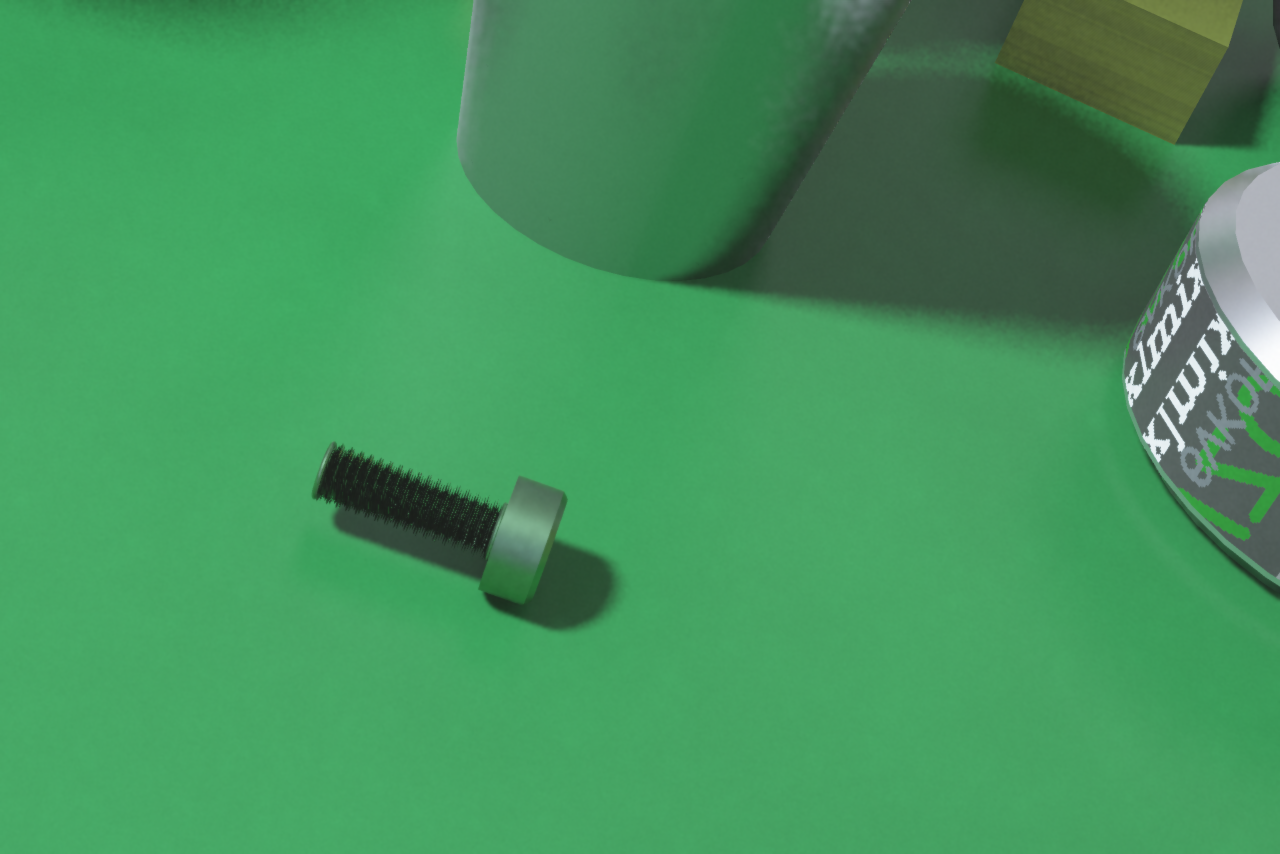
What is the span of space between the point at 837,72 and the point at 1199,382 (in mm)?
70

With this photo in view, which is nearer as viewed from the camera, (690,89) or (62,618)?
(62,618)

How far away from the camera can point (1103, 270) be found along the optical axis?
1.199 ft

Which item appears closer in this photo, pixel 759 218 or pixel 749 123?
pixel 749 123

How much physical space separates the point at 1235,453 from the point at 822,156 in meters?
0.095

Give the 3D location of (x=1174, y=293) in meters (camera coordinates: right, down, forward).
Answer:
(0.081, -0.020, 0.323)

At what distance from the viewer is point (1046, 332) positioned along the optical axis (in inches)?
13.65

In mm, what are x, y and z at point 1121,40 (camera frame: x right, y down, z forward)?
(90, -72, 397)

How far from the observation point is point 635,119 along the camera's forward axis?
30.2 centimetres

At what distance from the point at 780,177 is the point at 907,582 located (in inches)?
2.61

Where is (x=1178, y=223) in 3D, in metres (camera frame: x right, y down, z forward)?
(0.097, -0.037, 0.384)

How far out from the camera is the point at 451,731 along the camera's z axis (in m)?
0.250

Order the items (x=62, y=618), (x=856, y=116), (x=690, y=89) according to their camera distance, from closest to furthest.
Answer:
(x=62, y=618)
(x=690, y=89)
(x=856, y=116)

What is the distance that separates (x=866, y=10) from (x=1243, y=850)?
4.85 inches

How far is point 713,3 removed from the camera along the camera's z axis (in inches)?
11.27

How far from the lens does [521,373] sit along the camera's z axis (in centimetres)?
30.1

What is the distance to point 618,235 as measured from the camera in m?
0.319

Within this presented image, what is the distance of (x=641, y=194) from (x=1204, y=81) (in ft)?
0.452

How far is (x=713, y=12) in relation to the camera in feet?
0.942

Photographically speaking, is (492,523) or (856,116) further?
(856,116)

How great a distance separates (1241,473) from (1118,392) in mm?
37

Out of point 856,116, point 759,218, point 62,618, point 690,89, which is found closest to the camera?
point 62,618

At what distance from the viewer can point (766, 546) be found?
0.290 metres
